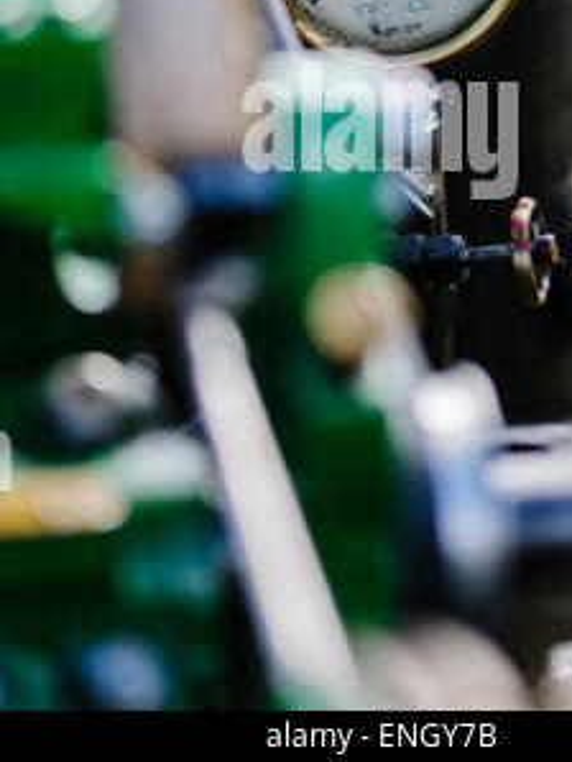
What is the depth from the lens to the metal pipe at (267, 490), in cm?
113.3
